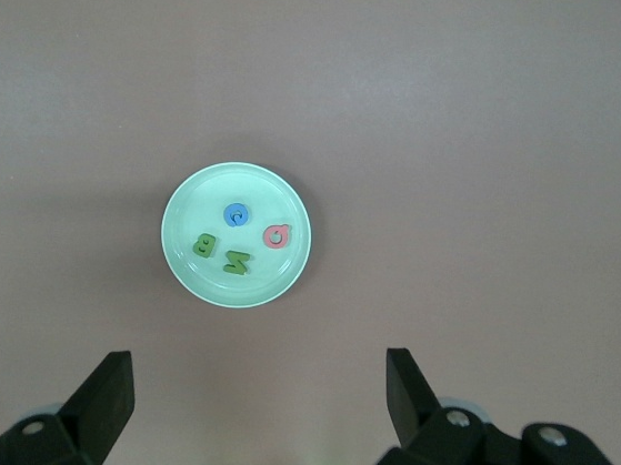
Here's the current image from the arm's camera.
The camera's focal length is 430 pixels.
**Question:** Would the tool's pointing direction hit within 30 mm of the mint green plate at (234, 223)?
**Answer:** No

**Question:** If the end effector travels 270 mm straight along where it's pointed, does it stop short of the mint green plate?
**Answer:** Yes

